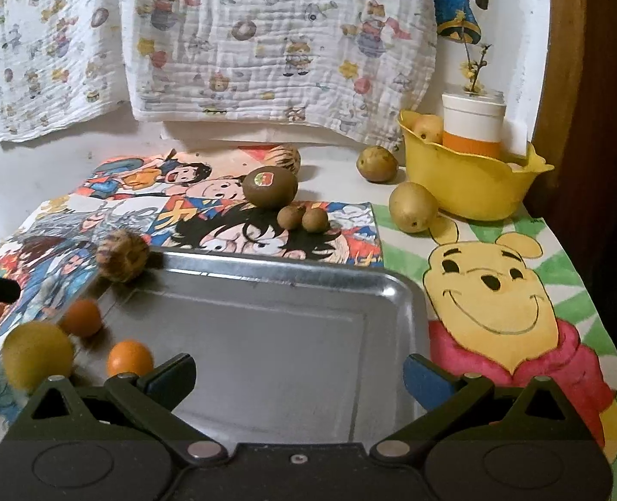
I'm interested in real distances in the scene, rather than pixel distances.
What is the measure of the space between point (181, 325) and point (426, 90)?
448 millimetres

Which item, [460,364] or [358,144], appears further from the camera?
[358,144]

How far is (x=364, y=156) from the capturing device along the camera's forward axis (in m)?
0.440

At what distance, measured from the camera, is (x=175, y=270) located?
0.291 meters

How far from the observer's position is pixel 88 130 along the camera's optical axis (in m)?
0.502

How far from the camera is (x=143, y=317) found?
241mm

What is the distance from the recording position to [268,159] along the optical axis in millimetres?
440

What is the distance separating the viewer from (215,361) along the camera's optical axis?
21.1 centimetres

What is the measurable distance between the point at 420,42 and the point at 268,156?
27.7 cm

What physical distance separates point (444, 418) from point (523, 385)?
0.660 ft

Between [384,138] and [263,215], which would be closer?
[263,215]

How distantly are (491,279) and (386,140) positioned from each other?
0.273 metres

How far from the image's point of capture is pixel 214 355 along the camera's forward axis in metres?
0.214

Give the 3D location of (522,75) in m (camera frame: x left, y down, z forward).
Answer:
(-0.353, -0.299, 0.388)

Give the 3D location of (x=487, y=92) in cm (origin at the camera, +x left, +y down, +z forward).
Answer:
(-20.7, -18.8, 30.1)

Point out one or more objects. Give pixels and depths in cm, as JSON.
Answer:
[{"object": "yellow-green fruit", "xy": [38, 360], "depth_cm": 14.9}, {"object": "striped brown fruit", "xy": [122, 257], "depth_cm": 25.7}, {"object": "kiwi", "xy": [271, 187], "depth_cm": 35.8}, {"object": "patterned cloth", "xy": [252, 47], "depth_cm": 40.1}, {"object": "metal tray", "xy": [382, 280], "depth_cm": 26.1}, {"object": "yellow bowl", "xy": [468, 185], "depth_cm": 32.9}]

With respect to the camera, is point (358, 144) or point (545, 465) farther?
point (358, 144)

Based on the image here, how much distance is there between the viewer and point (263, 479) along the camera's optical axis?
1.75 inches
